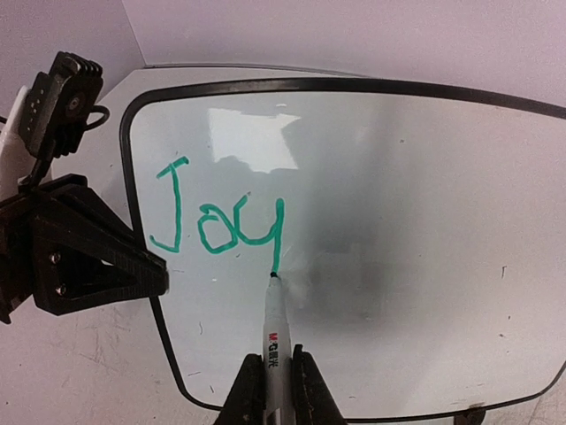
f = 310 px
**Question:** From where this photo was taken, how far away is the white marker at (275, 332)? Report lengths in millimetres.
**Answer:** around 101 millimetres

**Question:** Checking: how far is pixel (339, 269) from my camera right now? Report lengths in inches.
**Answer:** around 5.4 inches

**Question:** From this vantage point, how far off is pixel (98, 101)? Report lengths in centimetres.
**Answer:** around 56.8 centimetres

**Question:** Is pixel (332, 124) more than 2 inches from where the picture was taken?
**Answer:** yep

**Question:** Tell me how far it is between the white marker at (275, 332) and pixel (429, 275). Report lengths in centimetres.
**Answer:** around 8.3 centimetres

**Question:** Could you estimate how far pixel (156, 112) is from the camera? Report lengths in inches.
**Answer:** around 4.7 inches

